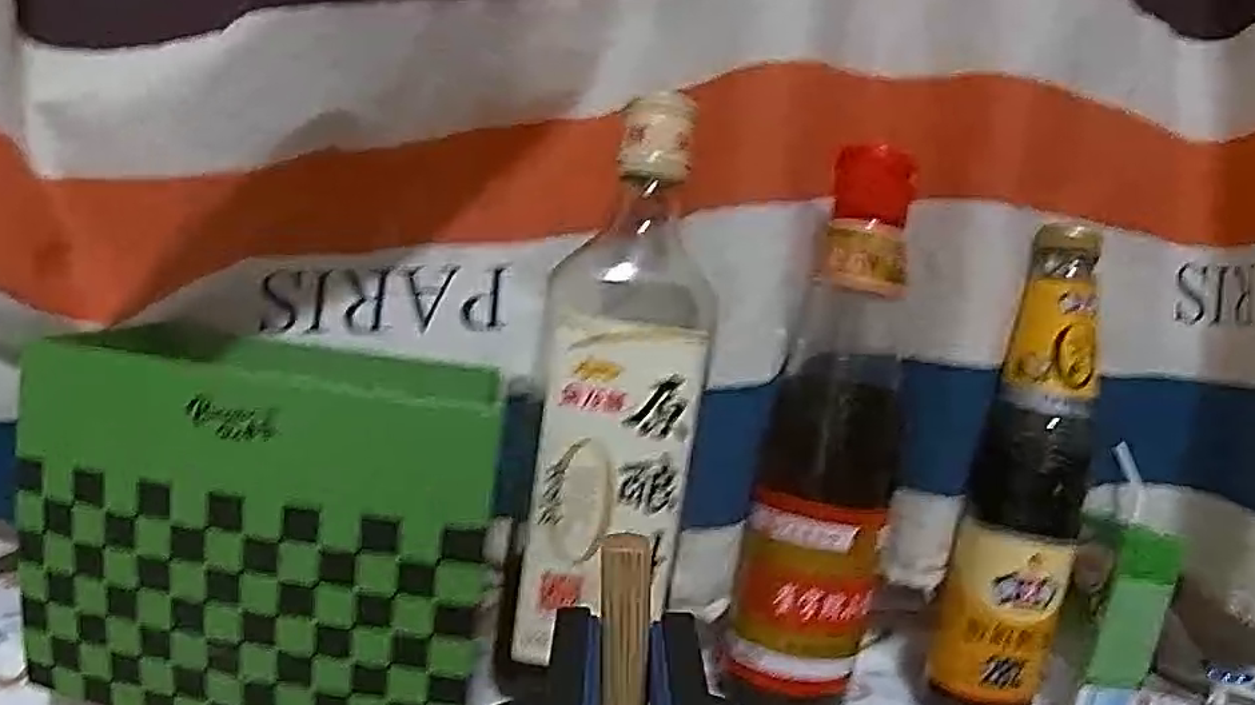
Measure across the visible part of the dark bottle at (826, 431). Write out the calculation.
Actual size ~ 5.8 cm
Opposite edges: (770, 420), (897, 445)
Size in pixels = sqrt((897 - 770)**2 + (445 - 420)**2) = 129 px
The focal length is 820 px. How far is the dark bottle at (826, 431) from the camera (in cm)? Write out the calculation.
Depth = focal length * actual size / size in pixels = 820 * 5.8 / 129 = 36.9 cm
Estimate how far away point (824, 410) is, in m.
0.339
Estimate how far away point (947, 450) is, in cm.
37.0
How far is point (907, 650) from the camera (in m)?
0.430
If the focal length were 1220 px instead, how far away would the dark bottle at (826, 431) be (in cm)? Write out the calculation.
Depth = focal length * actual size / size in pixels = 1220 * 5.8 / 129 = 54.9 cm
